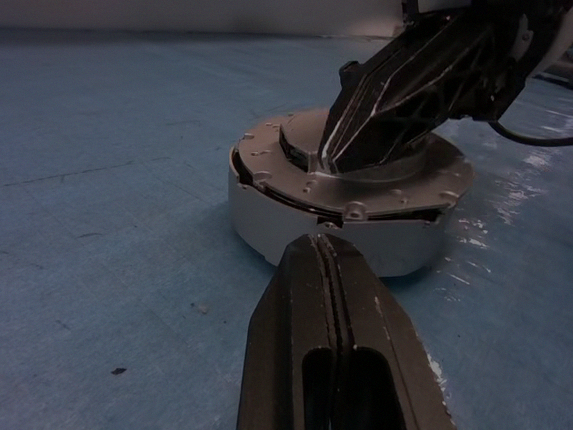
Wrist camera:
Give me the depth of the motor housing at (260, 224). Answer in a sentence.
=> Along the camera's viewing axis, the motor housing at (260, 224) is 13.0 cm out.
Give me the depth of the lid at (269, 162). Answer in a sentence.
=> The picture puts the lid at (269, 162) at a depth of 13.6 cm.
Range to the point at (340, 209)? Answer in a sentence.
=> The distance from the camera to the point at (340, 209) is 11.4 cm.
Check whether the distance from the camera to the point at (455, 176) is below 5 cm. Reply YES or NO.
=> NO
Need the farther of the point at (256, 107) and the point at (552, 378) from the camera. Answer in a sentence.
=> Seen from the camera, of the point at (256, 107) and the point at (552, 378) the further one is the point at (256, 107).
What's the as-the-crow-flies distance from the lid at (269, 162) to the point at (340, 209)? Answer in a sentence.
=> The segment joining the lid at (269, 162) and the point at (340, 209) has a length of 3.7 cm.
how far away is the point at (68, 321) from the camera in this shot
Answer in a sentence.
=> The distance from the camera to the point at (68, 321) is 10.6 cm.
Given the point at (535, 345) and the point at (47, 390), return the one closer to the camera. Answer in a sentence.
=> Of the point at (535, 345) and the point at (47, 390), nearest the camera position is the point at (47, 390).
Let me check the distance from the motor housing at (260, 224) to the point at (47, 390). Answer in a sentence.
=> The point at (47, 390) lies at a distance from the motor housing at (260, 224) of about 7.7 cm.
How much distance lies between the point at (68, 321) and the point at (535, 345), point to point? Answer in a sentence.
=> The direct distance between the point at (68, 321) and the point at (535, 345) works out to 15.1 cm.
